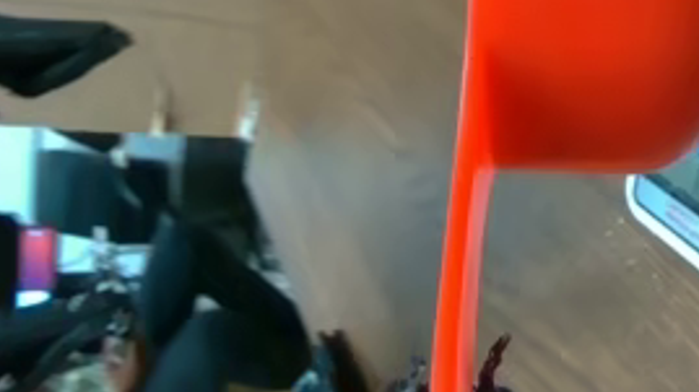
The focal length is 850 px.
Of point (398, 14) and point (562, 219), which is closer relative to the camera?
point (562, 219)

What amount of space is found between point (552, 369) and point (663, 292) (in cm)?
10.1

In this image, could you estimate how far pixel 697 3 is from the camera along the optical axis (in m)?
0.085

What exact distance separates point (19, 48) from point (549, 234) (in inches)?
10.32

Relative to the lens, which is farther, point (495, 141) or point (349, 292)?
point (349, 292)

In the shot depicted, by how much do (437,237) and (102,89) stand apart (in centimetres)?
60.1

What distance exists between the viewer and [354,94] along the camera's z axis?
724 mm

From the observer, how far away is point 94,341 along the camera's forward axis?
0.310m

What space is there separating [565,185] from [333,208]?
37.0 cm

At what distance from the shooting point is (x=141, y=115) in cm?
106.6

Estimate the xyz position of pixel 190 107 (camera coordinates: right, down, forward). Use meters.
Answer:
(-0.192, -0.112, 1.081)

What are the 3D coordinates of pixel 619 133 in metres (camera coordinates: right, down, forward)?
(0.030, -0.007, 0.092)

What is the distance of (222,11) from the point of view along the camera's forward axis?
1.028 metres

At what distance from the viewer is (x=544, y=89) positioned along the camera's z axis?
0.290 feet

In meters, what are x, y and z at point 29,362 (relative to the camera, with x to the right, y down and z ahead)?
(-0.104, 0.054, 0.304)

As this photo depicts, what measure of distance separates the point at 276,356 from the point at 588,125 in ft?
7.821

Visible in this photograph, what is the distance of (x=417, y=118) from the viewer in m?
0.597

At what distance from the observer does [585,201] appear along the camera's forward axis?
406 millimetres

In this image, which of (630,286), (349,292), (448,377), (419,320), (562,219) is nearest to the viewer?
(448,377)

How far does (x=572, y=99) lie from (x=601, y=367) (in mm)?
330

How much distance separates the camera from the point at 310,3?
0.858 metres

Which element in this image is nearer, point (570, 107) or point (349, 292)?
point (570, 107)

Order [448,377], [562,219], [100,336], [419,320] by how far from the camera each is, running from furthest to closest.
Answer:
[419,320] → [562,219] → [100,336] → [448,377]
